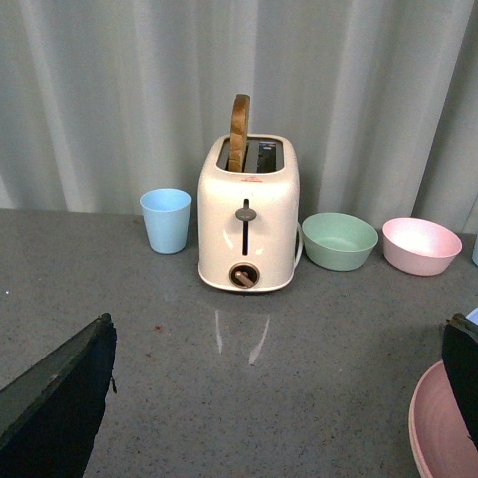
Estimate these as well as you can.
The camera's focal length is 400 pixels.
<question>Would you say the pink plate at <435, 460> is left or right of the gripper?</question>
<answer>right</answer>
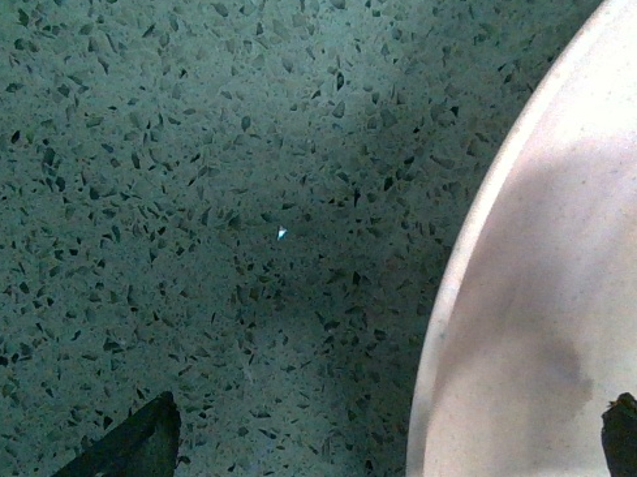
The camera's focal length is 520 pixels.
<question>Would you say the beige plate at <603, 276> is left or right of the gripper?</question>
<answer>right</answer>
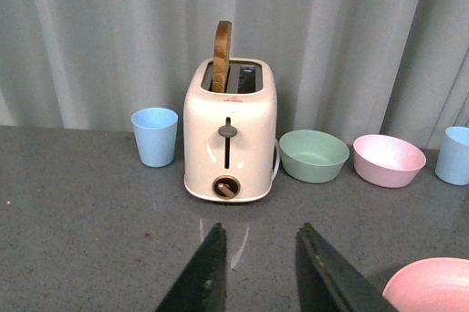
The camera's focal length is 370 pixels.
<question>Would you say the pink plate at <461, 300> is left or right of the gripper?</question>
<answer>right</answer>
